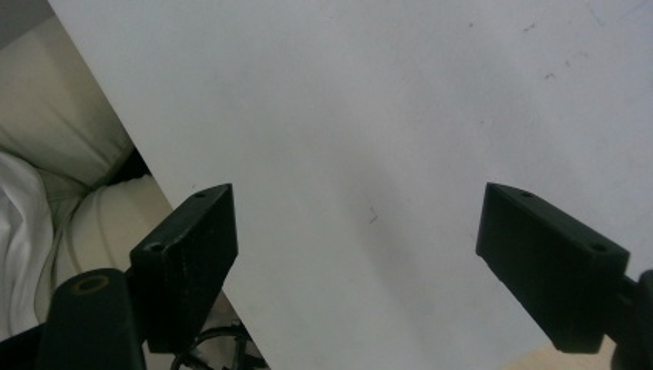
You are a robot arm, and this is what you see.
Input: Length of the straight line joining the surface at [468, 227] and the surface at [344, 48]?
Output: 11.8 cm
Input: Can you estimate how far the surface at [97, 202] is from the surface at [282, 210]?
Output: 27.8 cm
Input: quick q: the surface at [379, 289] farther from cam than the surface at [97, 202]? Answer yes or no.
Output: no
Input: From the camera, how far is the surface at [468, 227]?
Output: 17.7 cm
